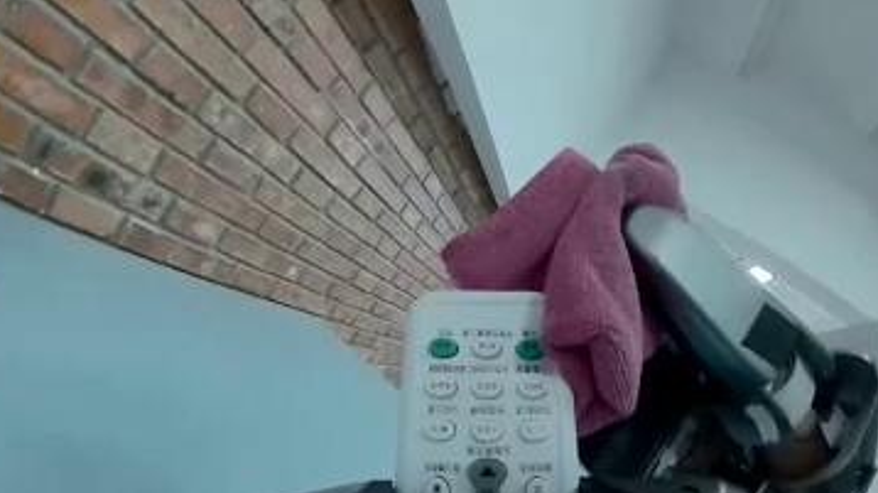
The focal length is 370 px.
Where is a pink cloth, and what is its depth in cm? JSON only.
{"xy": [555, 239], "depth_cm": 12.1}
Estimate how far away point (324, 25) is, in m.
0.527
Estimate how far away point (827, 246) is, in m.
1.465
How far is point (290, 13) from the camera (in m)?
0.466
